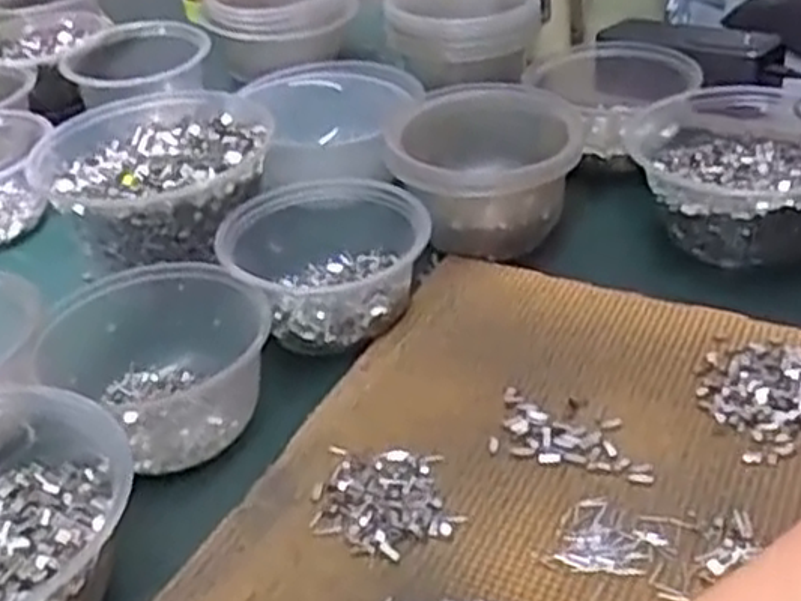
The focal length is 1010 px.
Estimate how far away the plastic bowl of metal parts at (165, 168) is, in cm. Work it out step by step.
Endpoints: (27, 177), (262, 177)
Actual size ~ 14.6 cm
Size in pixels = 262 - 27 = 235 px
Distance from the camera = focal length * actual size / size in pixels = 1010 * 14.6 / 235 = 62.7 cm
